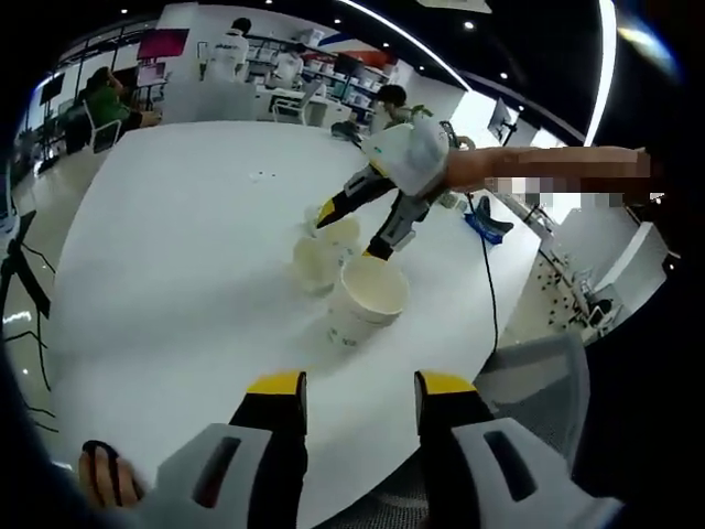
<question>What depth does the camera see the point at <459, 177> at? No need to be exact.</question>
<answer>24 cm.</answer>
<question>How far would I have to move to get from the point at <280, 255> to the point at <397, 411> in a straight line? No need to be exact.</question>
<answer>28 cm.</answer>
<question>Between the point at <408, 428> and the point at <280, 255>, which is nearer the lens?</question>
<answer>The point at <408, 428>.</answer>
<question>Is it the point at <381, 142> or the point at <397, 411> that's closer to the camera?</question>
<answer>The point at <381, 142>.</answer>
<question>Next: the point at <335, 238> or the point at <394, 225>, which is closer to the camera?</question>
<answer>The point at <394, 225>.</answer>
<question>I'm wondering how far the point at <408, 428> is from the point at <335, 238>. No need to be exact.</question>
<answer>29 cm.</answer>
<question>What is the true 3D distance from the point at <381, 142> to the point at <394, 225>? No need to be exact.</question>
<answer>10 cm.</answer>
